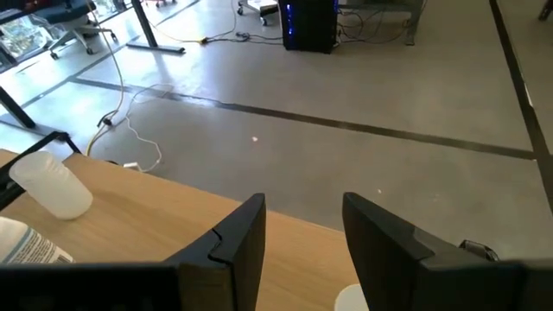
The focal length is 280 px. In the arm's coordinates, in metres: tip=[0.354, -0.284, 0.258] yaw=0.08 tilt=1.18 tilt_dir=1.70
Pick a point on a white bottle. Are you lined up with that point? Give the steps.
White bottle: at (41, 174)
Going straight down, the gripper lands at: (318, 308)
Offset right in the picture ≈ -0.211 m
Offset up in the picture ≈ 0.084 m
Picture right, in the arm's axes = (cos(yaw), sin(yaw)) = (cos(0.08), sin(0.08)) = (0.997, 0.080)
Picture up, in the arm's axes = (-sin(yaw), cos(yaw)) = (-0.080, 0.997)
Move = offset right × picture right + offset up × picture up = -0.211 × (0.997, 0.080) + 0.084 × (-0.080, 0.997) = (-0.217, 0.067) m
Goal = tip + move = (0.354, -0.284) + (-0.217, 0.067) = (0.137, -0.217) m
Length of the move = √((-0.217)² + 0.067²) = 0.227 m
Lined up (within 0.02 m)? 0.227 ≥ 0.02, so no
